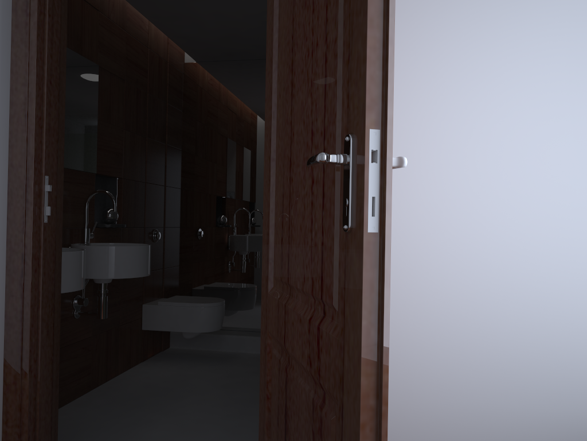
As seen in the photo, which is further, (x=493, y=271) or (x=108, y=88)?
(x=108, y=88)

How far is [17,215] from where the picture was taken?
1453 millimetres

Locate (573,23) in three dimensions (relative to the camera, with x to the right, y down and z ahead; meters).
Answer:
(0.69, -0.48, 1.25)

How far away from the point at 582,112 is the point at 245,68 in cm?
323

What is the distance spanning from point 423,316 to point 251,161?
2.97 m

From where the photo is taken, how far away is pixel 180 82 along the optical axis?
163 inches

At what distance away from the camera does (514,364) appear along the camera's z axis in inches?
49.7

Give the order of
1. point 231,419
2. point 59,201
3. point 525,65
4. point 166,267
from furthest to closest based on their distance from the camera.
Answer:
point 166,267, point 231,419, point 59,201, point 525,65

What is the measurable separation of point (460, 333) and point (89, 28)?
264cm

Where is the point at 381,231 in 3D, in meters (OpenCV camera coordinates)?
(0.12, 0.01, 0.68)

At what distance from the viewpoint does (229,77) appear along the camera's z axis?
4.14 m

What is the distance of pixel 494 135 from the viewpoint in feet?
4.19

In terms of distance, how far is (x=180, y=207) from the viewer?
4193mm

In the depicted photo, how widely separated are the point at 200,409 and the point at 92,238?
3.67 ft

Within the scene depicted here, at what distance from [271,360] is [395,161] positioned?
2.23 ft

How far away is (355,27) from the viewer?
0.72m

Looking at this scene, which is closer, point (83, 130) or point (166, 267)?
point (83, 130)

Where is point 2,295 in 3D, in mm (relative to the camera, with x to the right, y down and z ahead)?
(-871, 224, 1520)

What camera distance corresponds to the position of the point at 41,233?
1478 millimetres

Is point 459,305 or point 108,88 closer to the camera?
point 459,305

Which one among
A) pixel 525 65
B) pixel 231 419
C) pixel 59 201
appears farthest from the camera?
pixel 231 419

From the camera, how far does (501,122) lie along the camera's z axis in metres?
1.27

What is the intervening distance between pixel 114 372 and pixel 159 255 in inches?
36.7
